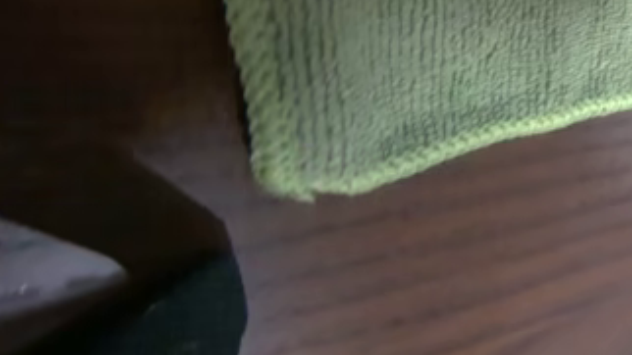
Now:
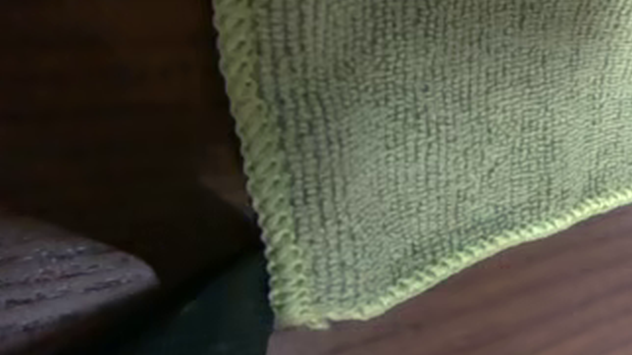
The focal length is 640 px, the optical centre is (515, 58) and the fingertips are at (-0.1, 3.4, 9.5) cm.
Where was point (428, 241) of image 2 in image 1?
[420, 122]
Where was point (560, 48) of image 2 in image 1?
out of view
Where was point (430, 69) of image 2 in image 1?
out of view
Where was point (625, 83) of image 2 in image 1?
out of view
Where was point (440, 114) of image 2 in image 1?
out of view
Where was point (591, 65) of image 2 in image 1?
out of view
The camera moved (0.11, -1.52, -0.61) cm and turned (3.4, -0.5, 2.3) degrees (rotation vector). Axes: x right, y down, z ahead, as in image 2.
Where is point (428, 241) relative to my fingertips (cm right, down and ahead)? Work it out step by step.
In image 1: (420, 122)
Lens distortion: small
With the camera's turn undone = (420, 122) rotated by (-3.4, 0.5, -2.3) degrees = (428, 164)
Shift in y = 164 - 241 = -77 px
Pixels from centre = 164 - 58 = 106 px
Depth = (focal length × move down - pixels from centre × move ahead) / shift = (640 × (-1.52) - 106 × (-0.61)) / (-77) = (-972.8 - (-64.66)) / (-77) = -908.14 / (-77) = 11.8 cm
Right of the camera = (x - centre x) × depth / focal length = (428 - 515) × 11.8 / 640 = -1.6 cm
Down from the camera = (y - centre y) × depth / focal length = (241 - 58) × 11.8 / 640 = 3.4 cm
From the fingertips = (right, down, depth) - fingertips = (-1.6, 3.4, 11.8) - (-0.1, 3.4, 9.5) = (-1.5, 0.0, 2.3) cm
If I closed now, would that point be between the fingertips? no
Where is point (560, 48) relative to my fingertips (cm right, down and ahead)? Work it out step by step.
In image 1: out of view, so can't triangulate
Depth by eye ≈ 12.5 cm
Right of the camera = (x - centre x) × depth / focal length = (560 - 515) × 12.5 / 640 = 0.9 cm
Down from the camera = (y - centre y) × depth / focal length = (48 - 58) × 12.5 / 640 = -0.2 cm
From the fingertips = (right, down, depth) - fingertips = (0.9, -0.2, 12.5) - (-0.1, 3.4, 9.5) = (1.0, -3.6, 3.0) cm
If I closed now, would that point be between the fingertips? no
